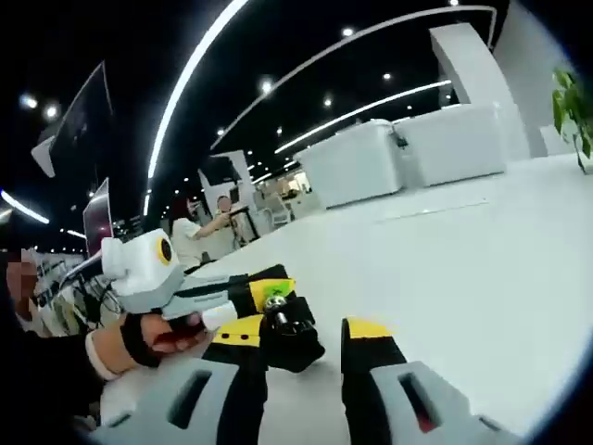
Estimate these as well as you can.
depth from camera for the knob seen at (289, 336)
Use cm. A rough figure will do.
9 cm
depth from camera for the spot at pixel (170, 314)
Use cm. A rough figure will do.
12 cm
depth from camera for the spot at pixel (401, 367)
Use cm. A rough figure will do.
5 cm
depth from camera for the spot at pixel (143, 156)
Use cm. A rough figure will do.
262 cm
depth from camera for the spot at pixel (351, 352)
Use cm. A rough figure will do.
7 cm
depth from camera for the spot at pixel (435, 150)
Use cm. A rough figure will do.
50 cm
